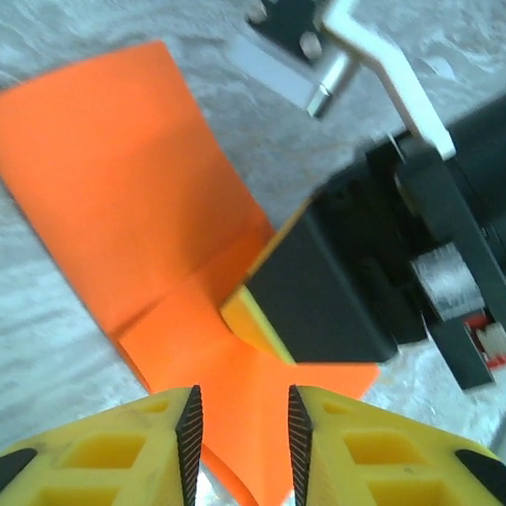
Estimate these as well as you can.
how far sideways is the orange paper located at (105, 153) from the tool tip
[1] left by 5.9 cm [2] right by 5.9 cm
[1] left by 5.9 cm
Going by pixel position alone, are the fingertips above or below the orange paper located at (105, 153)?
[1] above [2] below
[2] below
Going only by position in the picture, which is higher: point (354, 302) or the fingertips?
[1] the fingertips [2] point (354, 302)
[2] point (354, 302)
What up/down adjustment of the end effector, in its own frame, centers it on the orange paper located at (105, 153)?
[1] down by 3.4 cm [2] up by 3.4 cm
[2] up by 3.4 cm
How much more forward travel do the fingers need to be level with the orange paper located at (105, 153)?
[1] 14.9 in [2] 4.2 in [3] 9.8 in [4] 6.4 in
[2] 4.2 in
